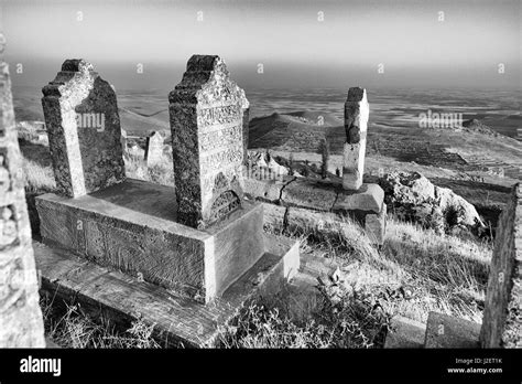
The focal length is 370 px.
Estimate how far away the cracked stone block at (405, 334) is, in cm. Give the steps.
Edges: (387, 332), (425, 332)
True size ≈ 28.6 cm
Apparent size = 425 - 387 = 38 px
Distance from the camera = focal length × true size / apparent size = 370 × 28.6 / 38 = 278.5 cm
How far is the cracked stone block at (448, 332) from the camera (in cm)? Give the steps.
Edges: (425, 328), (480, 334)
True size ≈ 35.7 cm
Apparent size = √((480 - 425)² + (334 - 328)²) = 55 px
Distance from the camera = focal length × true size / apparent size = 370 × 35.7 / 55 = 240.2 cm
